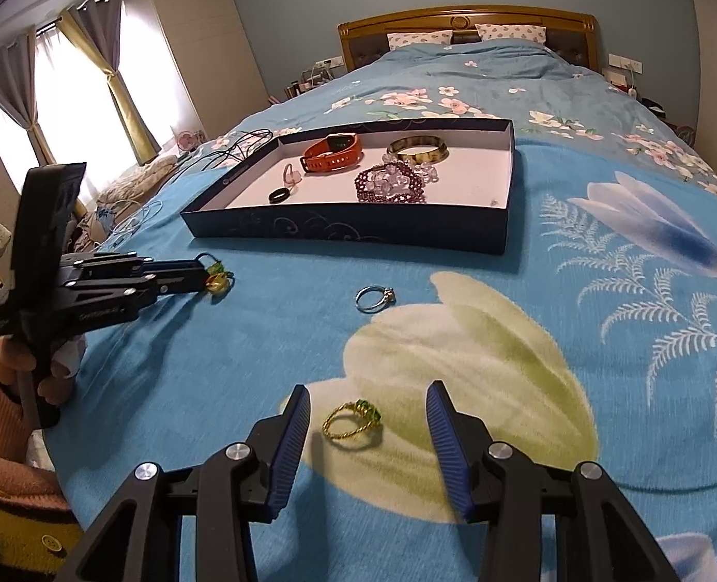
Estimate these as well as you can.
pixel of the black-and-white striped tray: not in this picture
can see the tray: yes
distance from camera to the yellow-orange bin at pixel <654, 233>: not in frame
distance from camera to point <456, 325>: 15 cm
the green stone at pixel <354, 422> distance to camera: 13 cm
